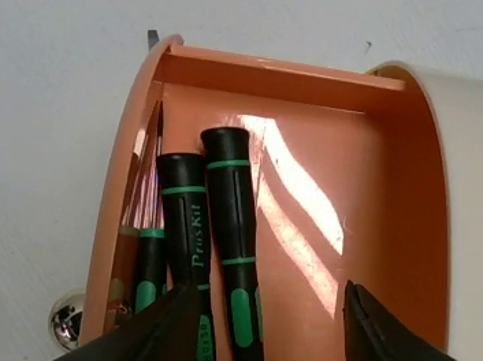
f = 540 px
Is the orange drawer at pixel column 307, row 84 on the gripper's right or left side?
Looks like right.
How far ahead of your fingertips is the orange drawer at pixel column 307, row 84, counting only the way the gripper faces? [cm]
Around 8.3 cm to go.
